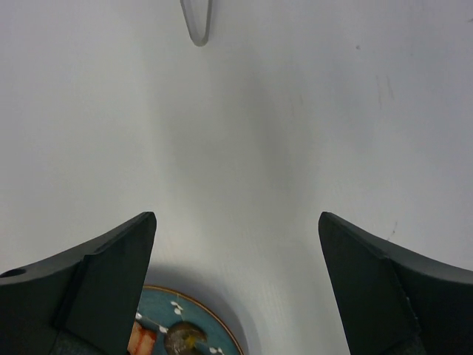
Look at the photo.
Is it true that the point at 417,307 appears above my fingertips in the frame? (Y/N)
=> N.
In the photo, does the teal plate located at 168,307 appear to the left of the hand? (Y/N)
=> Y
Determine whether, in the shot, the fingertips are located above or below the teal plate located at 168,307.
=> In the shot, the fingertips are above the teal plate located at 168,307.
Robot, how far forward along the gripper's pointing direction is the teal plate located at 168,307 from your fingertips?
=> I'd say 10 mm.
